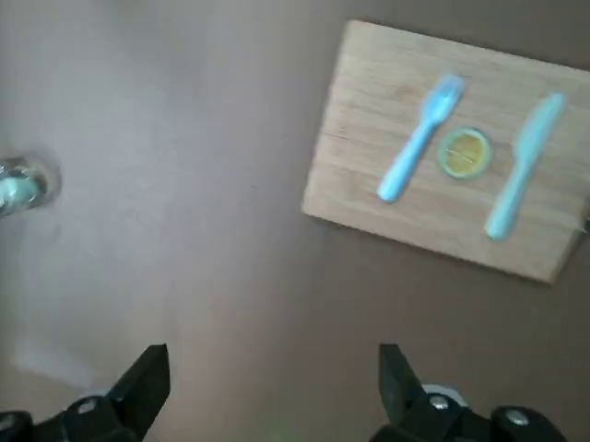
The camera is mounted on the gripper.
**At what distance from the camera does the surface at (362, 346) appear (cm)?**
52.3 centimetres, roughly.

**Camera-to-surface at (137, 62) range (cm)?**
The surface at (137, 62) sits about 47.8 centimetres away.

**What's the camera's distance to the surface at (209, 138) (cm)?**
About 48.5 centimetres.

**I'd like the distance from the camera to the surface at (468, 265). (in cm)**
The surface at (468, 265) sits about 45.6 centimetres away.

